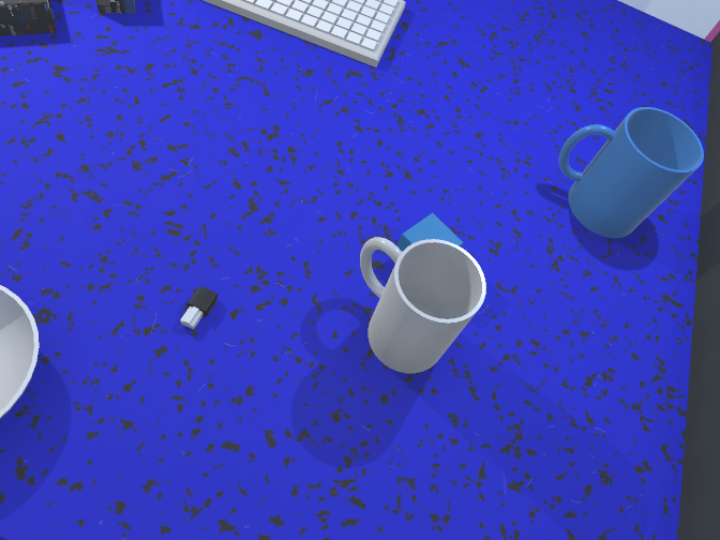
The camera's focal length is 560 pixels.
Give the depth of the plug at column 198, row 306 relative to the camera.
47.7 centimeters
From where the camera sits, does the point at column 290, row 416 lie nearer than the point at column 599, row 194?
yes
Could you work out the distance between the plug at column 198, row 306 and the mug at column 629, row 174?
42.1 centimeters
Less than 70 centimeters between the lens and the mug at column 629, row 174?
yes
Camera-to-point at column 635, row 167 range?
53.0 centimeters
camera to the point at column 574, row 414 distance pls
49.9 centimeters
